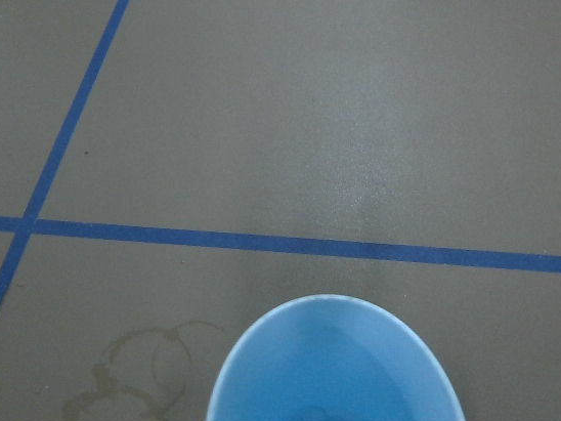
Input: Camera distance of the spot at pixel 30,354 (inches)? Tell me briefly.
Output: Measured from the camera, the spot at pixel 30,354 is 10.1 inches away.
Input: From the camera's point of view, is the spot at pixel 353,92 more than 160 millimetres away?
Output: yep
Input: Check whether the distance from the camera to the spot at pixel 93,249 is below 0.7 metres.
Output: yep
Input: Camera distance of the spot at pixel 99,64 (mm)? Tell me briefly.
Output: The spot at pixel 99,64 has a depth from the camera of 359 millimetres.
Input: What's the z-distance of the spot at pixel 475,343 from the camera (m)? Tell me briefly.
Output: In camera coordinates, the spot at pixel 475,343 has a depth of 0.241 metres.
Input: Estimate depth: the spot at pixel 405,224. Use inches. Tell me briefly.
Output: From the lens, the spot at pixel 405,224 is about 10.9 inches away.
